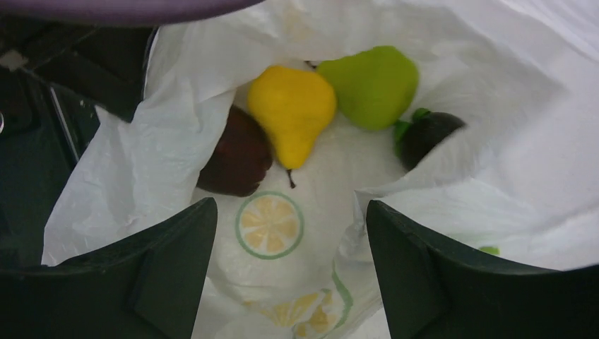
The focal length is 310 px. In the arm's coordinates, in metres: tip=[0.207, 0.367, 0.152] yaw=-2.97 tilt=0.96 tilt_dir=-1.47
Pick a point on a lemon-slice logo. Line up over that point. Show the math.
Lemon-slice logo: at (270, 224)
Going straight down, the gripper lands at: (277, 200)
Offset right in the picture ≈ -0.007 m
Offset up in the picture ≈ -0.023 m
Picture right, in the arm's axes = (cos(yaw), sin(yaw)) = (cos(-2.97), sin(-2.97)) = (-0.985, -0.171)
Picture up, in the arm's axes = (-sin(yaw), cos(yaw)) = (0.171, -0.985)
Move = offset right · picture right + offset up · picture up = -0.007 · (-0.985, -0.171) + (-0.023) · (0.171, -0.985) = (0.003, 0.024) m
New position = tip + move = (0.207, 0.367) + (0.003, 0.024) = (0.210, 0.391) m
Length of the move = √(0.003² + 0.024²) = 0.024 m
Lined up already (within 0.02 m)? 0.024 ≥ 0.02, so no
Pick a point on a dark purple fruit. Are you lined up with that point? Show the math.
Dark purple fruit: at (427, 133)
Going straight down, the gripper lands at: (277, 200)
Offset right in the picture ≈ 0.131 m
Offset up in the picture ≈ 0.059 m
Picture right, in the arm's axes = (cos(yaw), sin(yaw)) = (cos(-2.97), sin(-2.97)) = (-0.985, -0.171)
Picture up, in the arm's axes = (-sin(yaw), cos(yaw)) = (0.171, -0.985)
Move = offset right · picture right + offset up · picture up = 0.131 · (-0.985, -0.171) + 0.059 · (0.171, -0.985) = (-0.119, -0.081) m
New position = tip + move = (0.207, 0.367) + (-0.119, -0.081) = (0.088, 0.286) m
Length of the move = √((-0.119)² + (-0.081)²) = 0.144 m
Lined up (within 0.02 m)? 0.144 ≥ 0.02, so no
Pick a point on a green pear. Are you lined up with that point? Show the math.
Green pear: at (371, 85)
Going straight down, the gripper lands at: (277, 200)
Offset right in the picture ≈ 0.077 m
Offset up in the picture ≈ 0.097 m
Picture right, in the arm's axes = (cos(yaw), sin(yaw)) = (cos(-2.97), sin(-2.97)) = (-0.985, -0.171)
Picture up, in the arm's axes = (-sin(yaw), cos(yaw)) = (0.171, -0.985)
Move = offset right · picture right + offset up · picture up = 0.077 · (-0.985, -0.171) + 0.097 · (0.171, -0.985) = (-0.059, -0.109) m
New position = tip + move = (0.207, 0.367) + (-0.059, -0.109) = (0.148, 0.258) m
Length of the move = √((-0.059)² + (-0.109)²) = 0.124 m
Lined up (within 0.02 m)? 0.124 ≥ 0.02, so no
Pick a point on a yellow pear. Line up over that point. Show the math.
Yellow pear: at (292, 109)
Going straight down, the gripper lands at: (277, 200)
Offset right in the picture ≈ 0.010 m
Offset up in the picture ≈ 0.075 m
Picture right, in the arm's axes = (cos(yaw), sin(yaw)) = (cos(-2.97), sin(-2.97)) = (-0.985, -0.171)
Picture up, in the arm's axes = (-sin(yaw), cos(yaw)) = (0.171, -0.985)
Move = offset right · picture right + offset up · picture up = 0.010 · (-0.985, -0.171) + 0.075 · (0.171, -0.985) = (0.003, -0.076) m
New position = tip + move = (0.207, 0.367) + (0.003, -0.076) = (0.210, 0.291) m
Length of the move = √(0.003² + (-0.076)²) = 0.076 m
Lined up already (within 0.02 m)? 0.076 ≥ 0.02, so no
